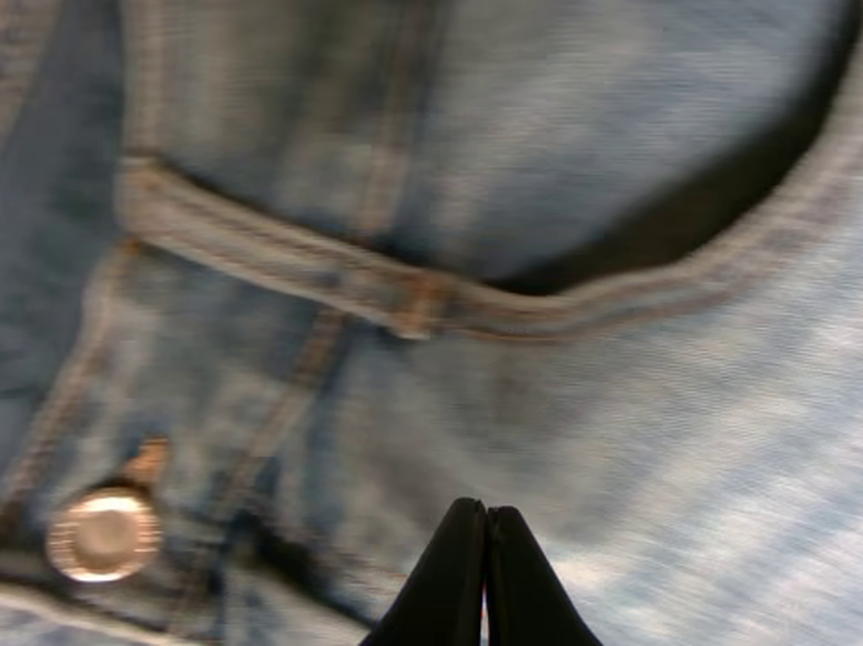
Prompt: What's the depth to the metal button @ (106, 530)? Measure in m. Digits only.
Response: 0.110

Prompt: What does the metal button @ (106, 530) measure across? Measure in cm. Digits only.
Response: 2.0

